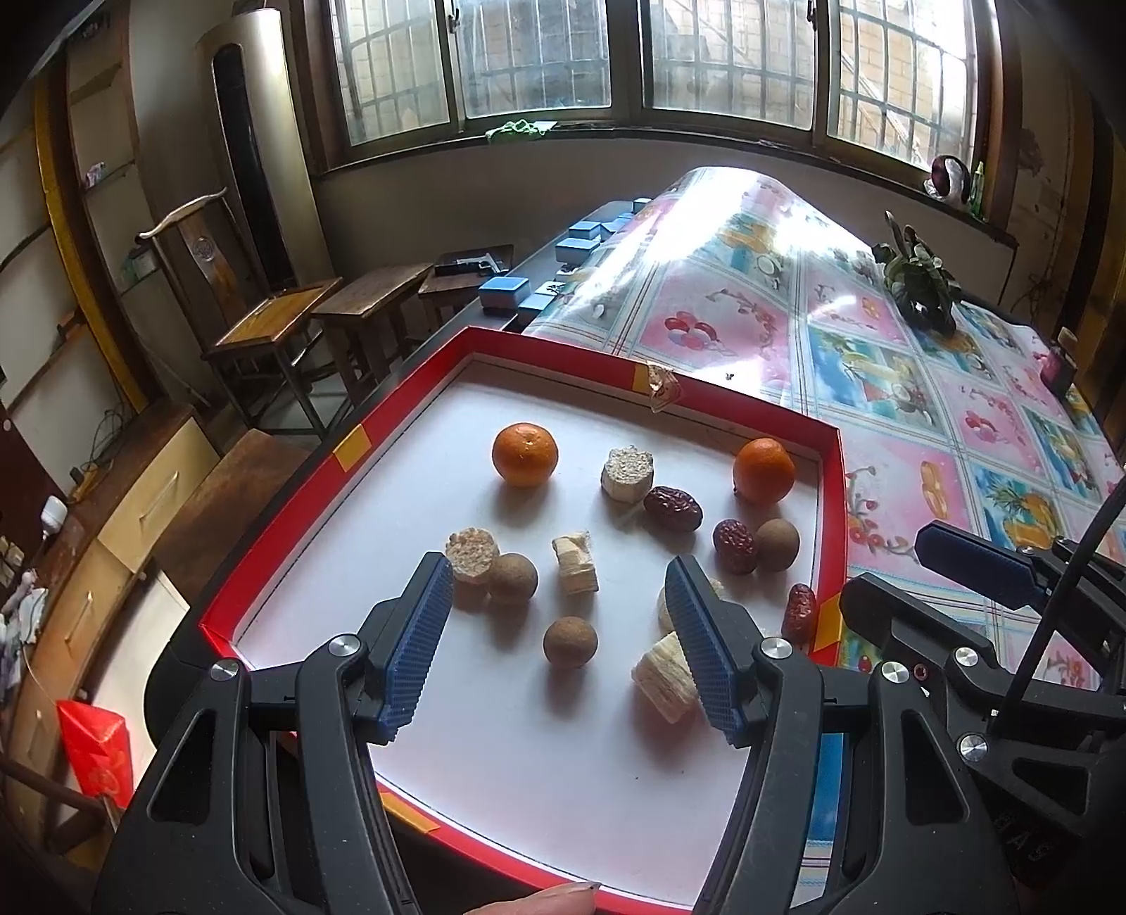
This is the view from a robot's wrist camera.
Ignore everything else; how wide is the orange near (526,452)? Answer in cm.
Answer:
3.3 centimetres
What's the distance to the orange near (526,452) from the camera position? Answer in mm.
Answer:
212 millimetres
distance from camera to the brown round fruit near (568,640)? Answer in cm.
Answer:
15.3 centimetres
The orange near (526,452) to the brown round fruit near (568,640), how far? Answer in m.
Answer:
0.094 metres
